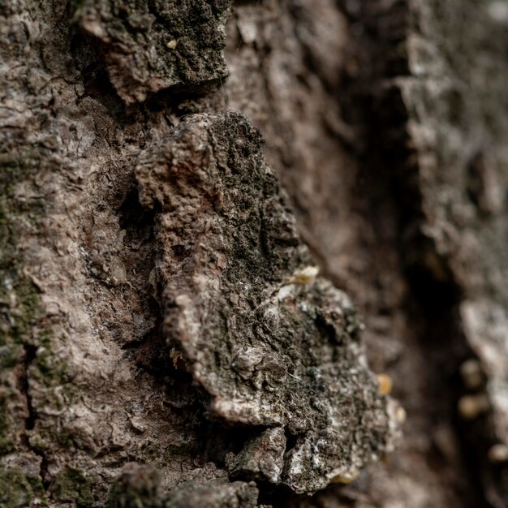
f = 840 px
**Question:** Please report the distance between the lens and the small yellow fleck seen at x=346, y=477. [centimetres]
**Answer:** ~11.4 centimetres

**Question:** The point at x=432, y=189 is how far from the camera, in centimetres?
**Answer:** ~14.8 centimetres

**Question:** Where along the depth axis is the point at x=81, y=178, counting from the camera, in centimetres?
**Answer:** ~10.8 centimetres

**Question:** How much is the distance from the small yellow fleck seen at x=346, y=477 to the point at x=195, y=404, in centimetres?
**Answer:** ~2.3 centimetres

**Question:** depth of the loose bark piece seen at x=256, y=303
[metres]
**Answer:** ~0.111 metres

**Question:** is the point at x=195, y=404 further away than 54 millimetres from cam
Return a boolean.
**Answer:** True

